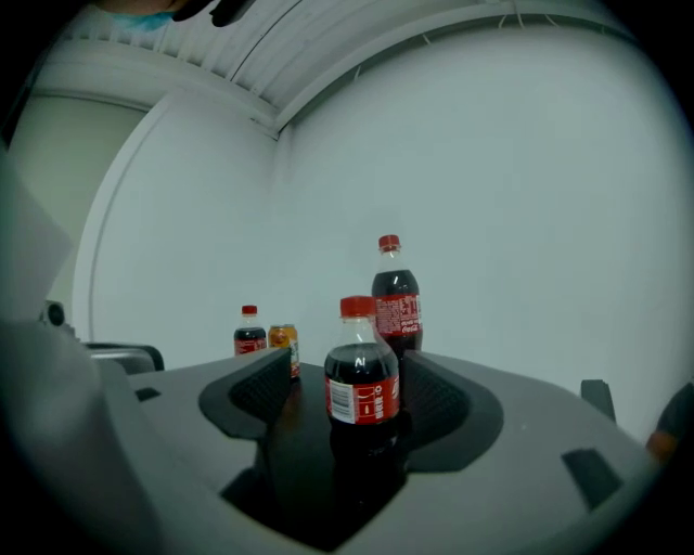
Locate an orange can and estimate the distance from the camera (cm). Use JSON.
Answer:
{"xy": [285, 340], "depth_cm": 30.7}

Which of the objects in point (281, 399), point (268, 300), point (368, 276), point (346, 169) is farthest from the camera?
point (268, 300)

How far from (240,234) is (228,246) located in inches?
4.14

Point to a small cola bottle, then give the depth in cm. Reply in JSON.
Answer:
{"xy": [361, 379], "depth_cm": 9.9}

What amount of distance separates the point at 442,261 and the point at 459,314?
0.164 meters

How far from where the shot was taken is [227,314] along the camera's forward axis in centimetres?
72.2

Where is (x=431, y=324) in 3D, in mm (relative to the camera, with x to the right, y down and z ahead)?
(261, 158, 452)

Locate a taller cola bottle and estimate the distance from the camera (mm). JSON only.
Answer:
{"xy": [396, 299], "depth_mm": 179}

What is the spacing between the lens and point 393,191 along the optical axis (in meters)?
0.574

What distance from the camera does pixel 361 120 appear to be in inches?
27.62

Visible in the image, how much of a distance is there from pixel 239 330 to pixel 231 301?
0.634 metres

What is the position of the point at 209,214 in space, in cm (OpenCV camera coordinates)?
(-74.5, -32.4, 72.4)

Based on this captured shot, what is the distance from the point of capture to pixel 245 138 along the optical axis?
930 millimetres

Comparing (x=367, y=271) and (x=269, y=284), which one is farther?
(x=269, y=284)

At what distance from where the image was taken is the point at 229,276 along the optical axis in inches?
30.24

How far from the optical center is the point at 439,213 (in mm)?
466

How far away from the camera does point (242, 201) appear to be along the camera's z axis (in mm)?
884

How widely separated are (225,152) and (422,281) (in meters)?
1.381

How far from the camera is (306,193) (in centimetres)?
88.1

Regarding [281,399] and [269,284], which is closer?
[281,399]
